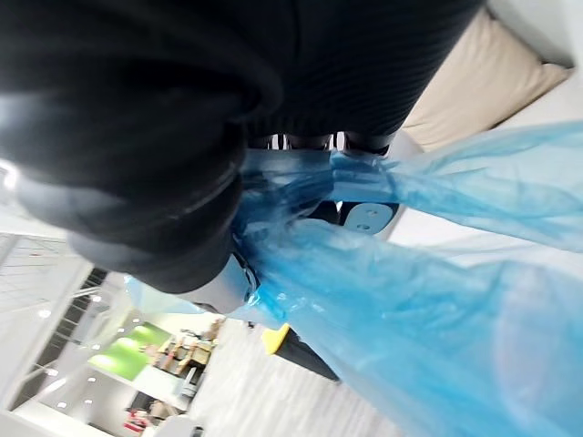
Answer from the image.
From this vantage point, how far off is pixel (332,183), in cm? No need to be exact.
About 10 cm.
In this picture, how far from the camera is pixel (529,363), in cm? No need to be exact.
13 cm, roughly.
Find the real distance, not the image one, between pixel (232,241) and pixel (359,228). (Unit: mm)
roughly 65 mm
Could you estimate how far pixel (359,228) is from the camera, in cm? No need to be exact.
I'd say 13 cm.
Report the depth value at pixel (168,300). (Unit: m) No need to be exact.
I'd estimate 0.10 m.
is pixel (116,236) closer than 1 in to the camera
No.
